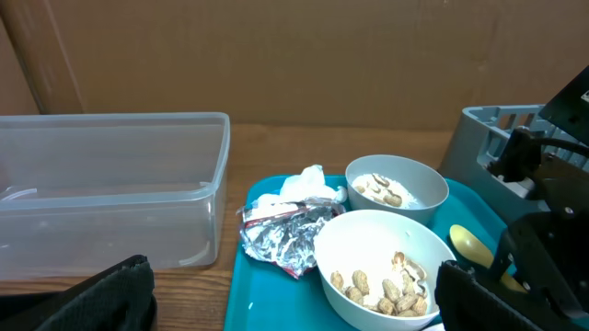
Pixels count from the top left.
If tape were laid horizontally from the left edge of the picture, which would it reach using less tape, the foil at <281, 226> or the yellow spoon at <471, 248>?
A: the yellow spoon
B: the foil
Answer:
B
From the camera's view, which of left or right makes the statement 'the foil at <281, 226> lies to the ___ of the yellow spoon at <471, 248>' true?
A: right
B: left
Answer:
B
